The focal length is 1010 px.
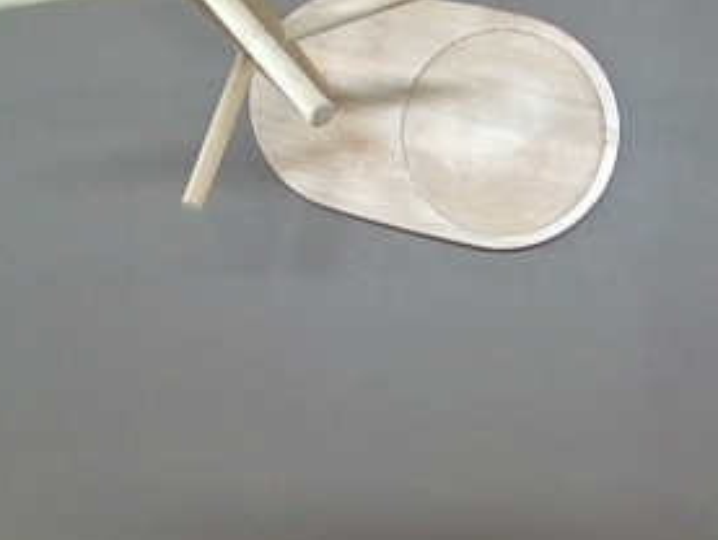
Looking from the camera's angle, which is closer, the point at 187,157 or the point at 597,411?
the point at 597,411

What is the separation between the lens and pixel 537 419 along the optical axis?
595 mm

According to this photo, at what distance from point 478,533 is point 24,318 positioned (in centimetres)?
30.7

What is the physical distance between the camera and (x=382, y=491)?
1.991 feet

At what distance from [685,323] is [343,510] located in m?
0.237

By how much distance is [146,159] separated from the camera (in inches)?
24.95

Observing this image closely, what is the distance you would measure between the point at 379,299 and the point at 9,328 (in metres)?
0.228

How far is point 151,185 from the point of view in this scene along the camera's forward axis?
0.633 metres

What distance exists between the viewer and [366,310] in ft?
2.008

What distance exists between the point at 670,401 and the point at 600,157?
151 mm

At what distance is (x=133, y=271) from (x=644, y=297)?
309 millimetres

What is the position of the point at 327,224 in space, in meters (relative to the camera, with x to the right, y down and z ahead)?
(-0.017, -0.026, 0.617)

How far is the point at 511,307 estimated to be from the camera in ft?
1.968

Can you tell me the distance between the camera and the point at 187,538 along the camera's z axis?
622mm

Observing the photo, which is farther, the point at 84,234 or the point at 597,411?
the point at 84,234

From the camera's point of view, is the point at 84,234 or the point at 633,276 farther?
the point at 84,234

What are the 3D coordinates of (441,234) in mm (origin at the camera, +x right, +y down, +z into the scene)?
(50, -20, 601)

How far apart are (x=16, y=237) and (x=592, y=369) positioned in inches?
14.10

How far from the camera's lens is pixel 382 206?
607mm

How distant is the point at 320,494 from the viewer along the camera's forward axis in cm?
61.2

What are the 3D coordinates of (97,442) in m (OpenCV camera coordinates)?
(-0.159, 0.107, 0.632)
